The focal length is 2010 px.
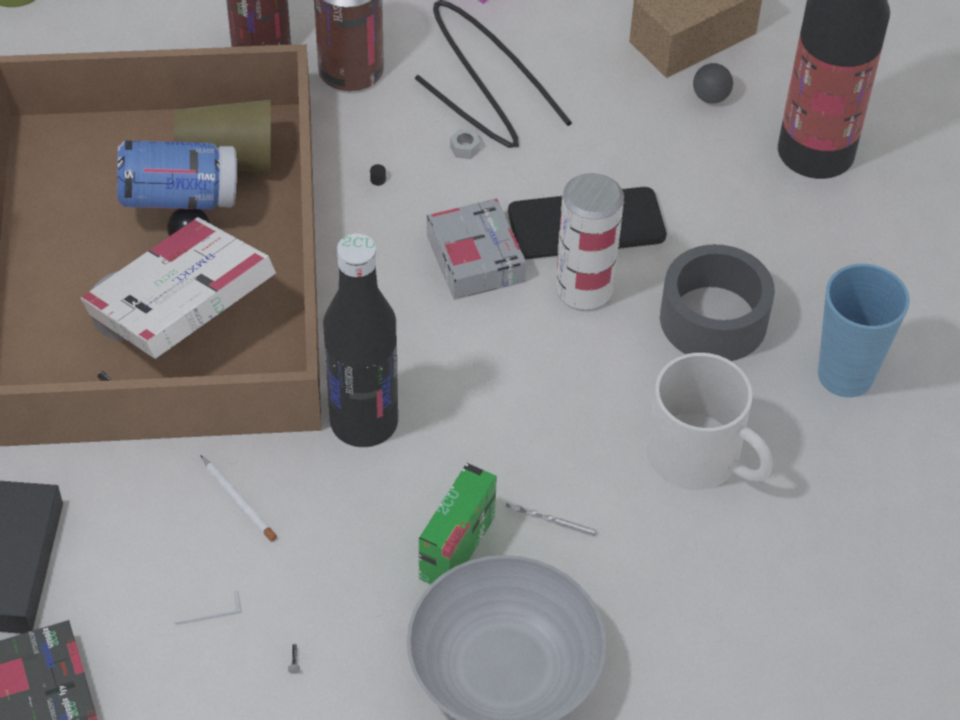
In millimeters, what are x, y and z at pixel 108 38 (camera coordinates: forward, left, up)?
(2030, 375, 325)

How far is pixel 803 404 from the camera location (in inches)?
69.79

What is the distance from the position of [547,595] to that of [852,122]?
567 mm

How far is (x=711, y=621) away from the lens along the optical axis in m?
1.64

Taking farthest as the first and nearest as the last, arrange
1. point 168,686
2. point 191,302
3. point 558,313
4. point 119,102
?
point 119,102 → point 558,313 → point 191,302 → point 168,686

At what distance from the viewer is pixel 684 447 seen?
1670 mm

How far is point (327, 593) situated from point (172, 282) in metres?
0.31

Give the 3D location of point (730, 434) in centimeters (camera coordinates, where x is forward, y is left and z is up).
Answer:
(166.0, -20.7, -6.2)

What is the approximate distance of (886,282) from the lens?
172.6cm

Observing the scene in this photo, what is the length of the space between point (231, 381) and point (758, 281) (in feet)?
1.58

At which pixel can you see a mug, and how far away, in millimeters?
[702, 404], 1747 millimeters

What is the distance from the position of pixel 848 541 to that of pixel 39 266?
0.77 m

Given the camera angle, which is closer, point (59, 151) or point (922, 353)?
point (922, 353)

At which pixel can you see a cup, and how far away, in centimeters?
(854, 343), 170.5 centimeters

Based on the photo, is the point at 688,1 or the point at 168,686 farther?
the point at 688,1

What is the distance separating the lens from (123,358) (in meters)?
1.78

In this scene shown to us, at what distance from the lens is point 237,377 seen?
168.5 cm

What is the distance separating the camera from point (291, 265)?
6.077ft

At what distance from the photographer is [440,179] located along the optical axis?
192.4 centimetres
